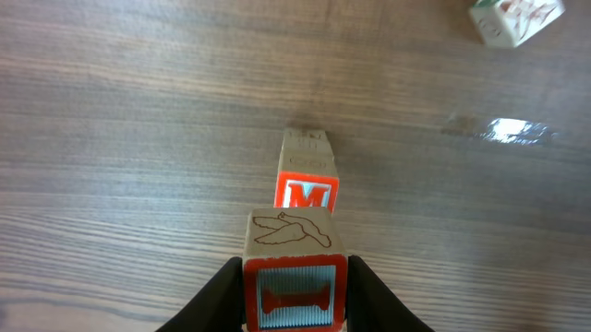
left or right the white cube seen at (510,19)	right
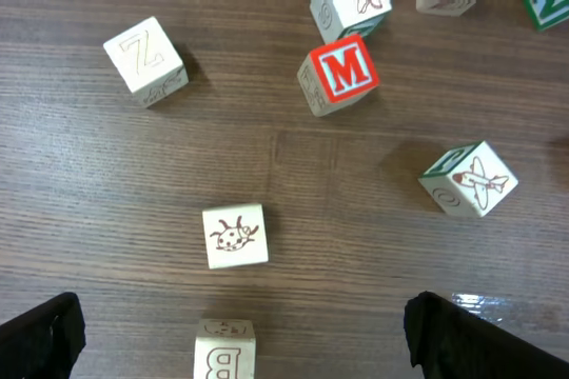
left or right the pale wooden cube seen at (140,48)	left
